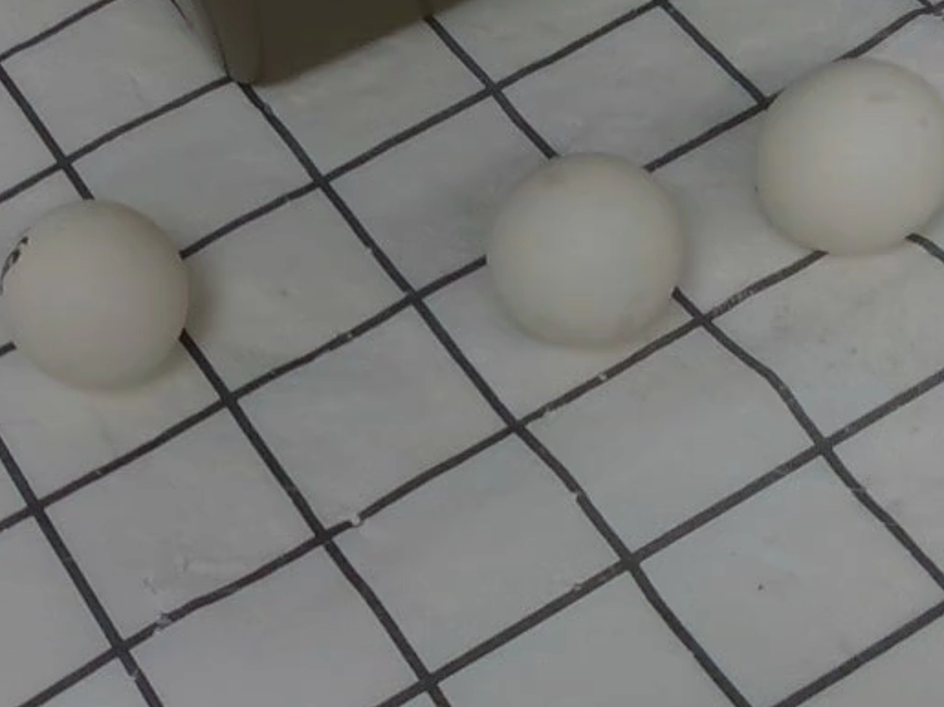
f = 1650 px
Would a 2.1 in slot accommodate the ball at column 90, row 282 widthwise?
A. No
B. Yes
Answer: B
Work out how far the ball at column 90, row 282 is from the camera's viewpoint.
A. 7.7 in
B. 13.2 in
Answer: B
